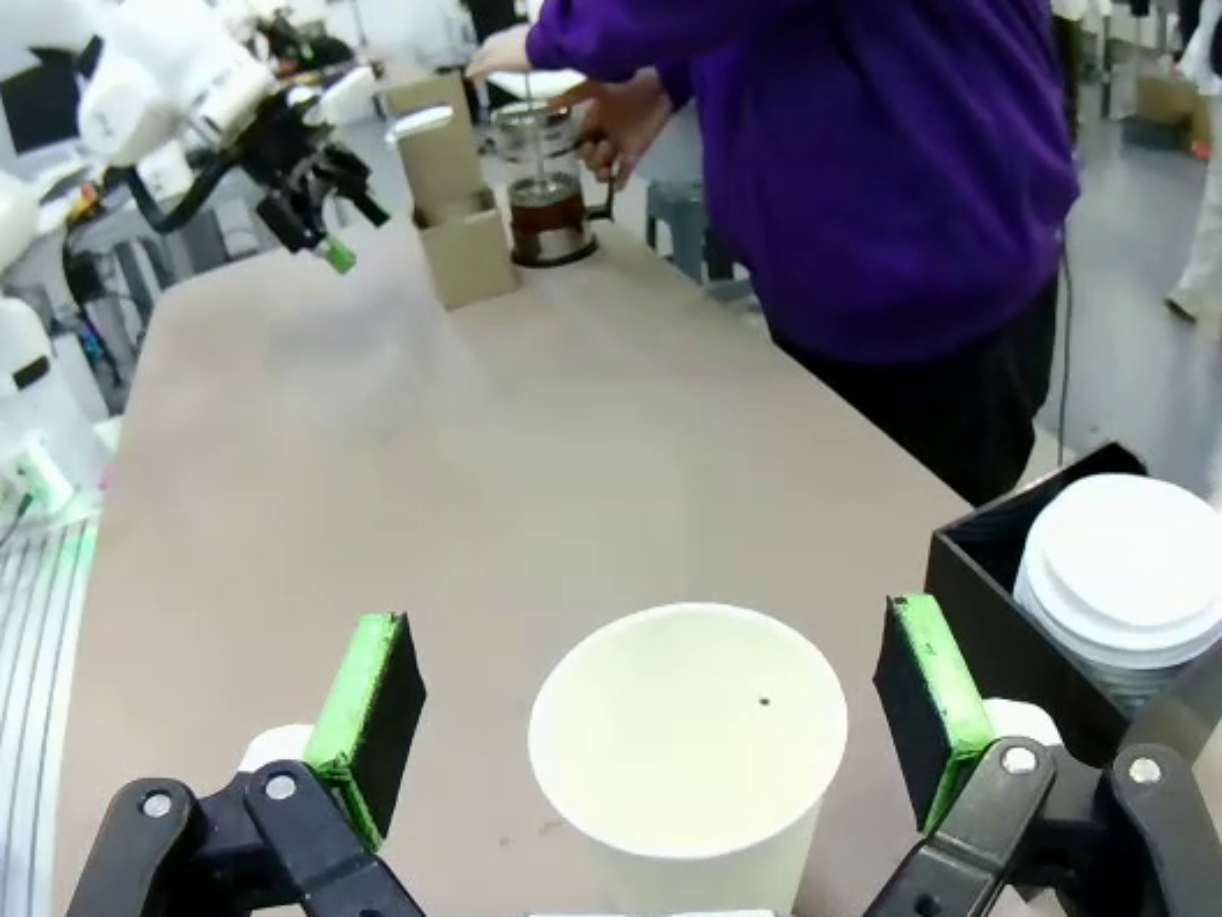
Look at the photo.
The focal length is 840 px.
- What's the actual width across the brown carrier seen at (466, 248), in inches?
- 3.3 inches
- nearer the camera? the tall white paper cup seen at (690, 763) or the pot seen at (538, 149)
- The tall white paper cup
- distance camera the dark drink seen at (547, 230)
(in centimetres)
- 90.7 centimetres
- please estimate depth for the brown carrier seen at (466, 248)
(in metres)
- 0.846 metres
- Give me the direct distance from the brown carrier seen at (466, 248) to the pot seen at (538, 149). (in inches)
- 5.2 inches
